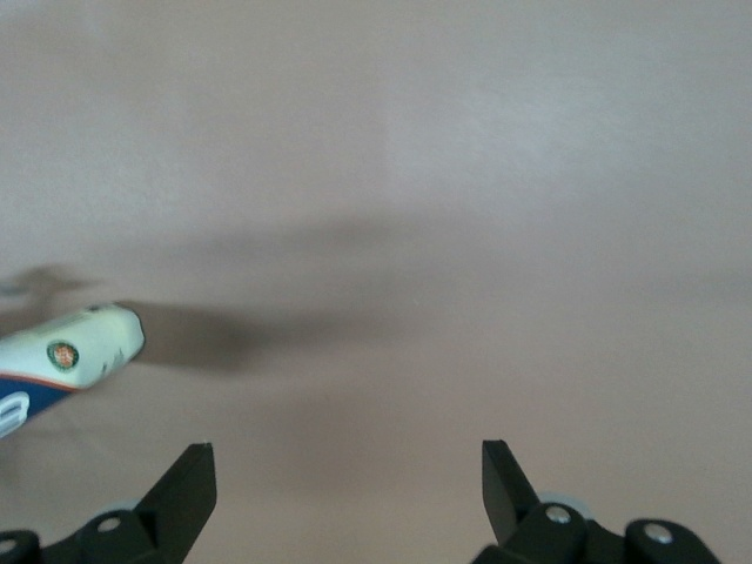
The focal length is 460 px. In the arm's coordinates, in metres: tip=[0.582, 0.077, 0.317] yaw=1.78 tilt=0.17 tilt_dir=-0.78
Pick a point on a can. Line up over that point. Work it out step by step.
Can: at (65, 354)
Going straight down, the gripper lands at: (408, 278)
Error right in the picture: about -0.300 m
Error up in the picture: about -0.051 m
Picture right, in the arm's axes = (cos(yaw), sin(yaw)) = (cos(1.78), sin(1.78)) = (-0.208, 0.978)
Picture up, in the arm's axes = (-sin(yaw), cos(yaw)) = (-0.978, -0.208)
Move = error right * picture right + error up * picture up = -0.300 * (-0.208, 0.978) + (-0.051) * (-0.978, -0.208) = (0.112, -0.283) m
Goal = tip + move = (0.582, 0.077) + (0.112, -0.283) = (0.694, -0.206) m
Distance to move = sqrt(0.112^2 + (-0.283)^2) = 0.304 m
Lined up before the move (within 0.02 m)? 0.304 >= 0.02, so no
